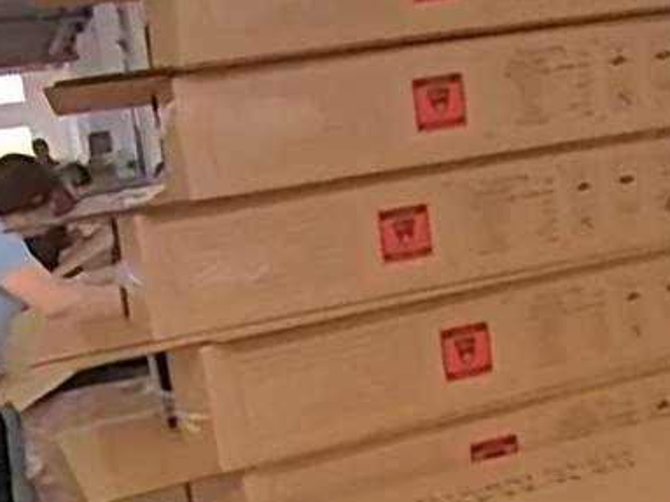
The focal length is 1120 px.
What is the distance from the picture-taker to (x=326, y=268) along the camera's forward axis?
5.725 ft

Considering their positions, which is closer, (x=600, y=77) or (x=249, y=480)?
(x=249, y=480)

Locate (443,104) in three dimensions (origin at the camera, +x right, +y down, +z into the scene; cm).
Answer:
(16.8, -22.8, 172.5)

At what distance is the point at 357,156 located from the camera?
1778 mm

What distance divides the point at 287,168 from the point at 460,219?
296mm

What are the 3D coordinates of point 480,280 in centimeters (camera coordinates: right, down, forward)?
(23.0, 4.7, 175.7)

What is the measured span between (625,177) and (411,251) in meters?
0.394

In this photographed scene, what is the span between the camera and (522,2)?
177.4 centimetres

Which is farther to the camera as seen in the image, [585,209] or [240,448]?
[585,209]

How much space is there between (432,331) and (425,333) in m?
0.011

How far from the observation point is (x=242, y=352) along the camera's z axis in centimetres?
166.4

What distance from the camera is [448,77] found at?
171.1 cm

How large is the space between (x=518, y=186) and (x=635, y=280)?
26.8 cm

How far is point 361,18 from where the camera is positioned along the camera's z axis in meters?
1.796

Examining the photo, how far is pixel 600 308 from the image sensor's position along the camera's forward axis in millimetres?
1783

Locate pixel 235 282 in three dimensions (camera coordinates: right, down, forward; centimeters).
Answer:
(-15.4, 4.8, 174.7)

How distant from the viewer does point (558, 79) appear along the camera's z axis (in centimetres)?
177.1

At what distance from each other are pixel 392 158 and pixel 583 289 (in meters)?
0.369

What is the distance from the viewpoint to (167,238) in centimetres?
170.1

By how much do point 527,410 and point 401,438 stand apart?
21.9 centimetres
